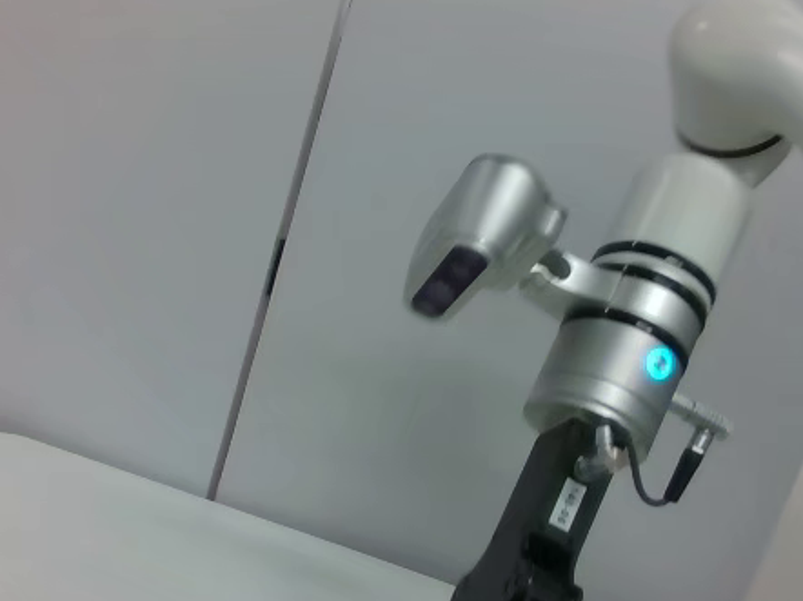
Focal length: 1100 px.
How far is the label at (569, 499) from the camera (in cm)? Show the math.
Actual size ≈ 2.0 cm
Edge pixels: (558, 527), (577, 483)
Apparent size = sqrt((577 - 558)^2 + (527 - 483)^2) = 48 px
Distance = focal length * actual size / apparent size = 1100 * 2.0 / 48 = 45.8 cm
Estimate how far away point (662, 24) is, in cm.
69.9
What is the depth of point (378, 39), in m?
0.73
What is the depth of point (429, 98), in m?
0.73
